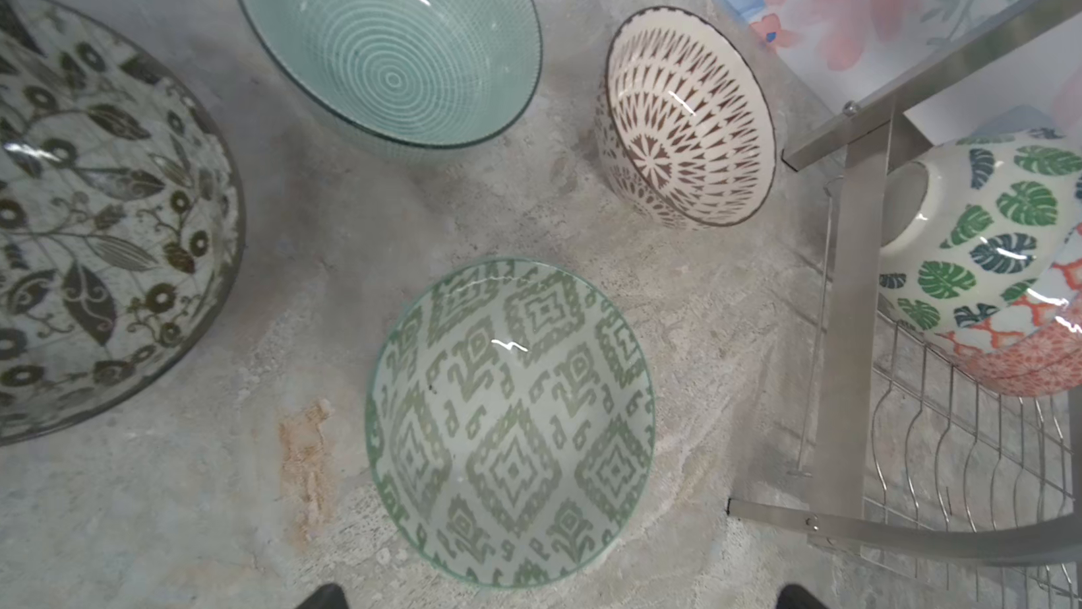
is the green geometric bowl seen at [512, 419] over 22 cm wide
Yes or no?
no
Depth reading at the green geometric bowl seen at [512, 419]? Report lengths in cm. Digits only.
22.4
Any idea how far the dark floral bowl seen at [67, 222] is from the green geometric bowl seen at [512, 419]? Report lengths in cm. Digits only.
18.0
